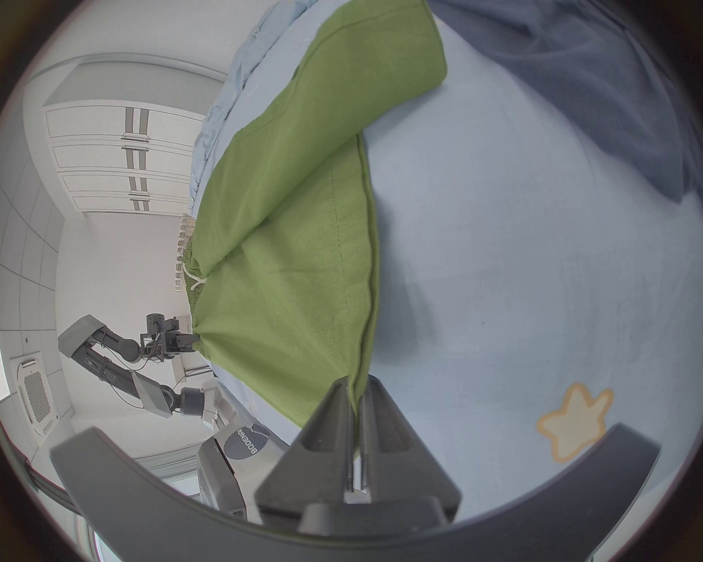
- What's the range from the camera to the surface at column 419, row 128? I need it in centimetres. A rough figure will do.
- Close to 8 cm.
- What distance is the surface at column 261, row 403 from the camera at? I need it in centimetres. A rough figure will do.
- 21 cm.
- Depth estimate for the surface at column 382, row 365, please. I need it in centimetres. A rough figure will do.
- The surface at column 382, row 365 sits about 9 cm away.
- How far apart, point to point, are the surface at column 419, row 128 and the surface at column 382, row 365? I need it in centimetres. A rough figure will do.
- 12 cm or so.
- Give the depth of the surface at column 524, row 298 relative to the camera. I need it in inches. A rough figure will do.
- About 2 in from the camera.
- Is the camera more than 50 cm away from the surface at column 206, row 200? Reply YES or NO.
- NO
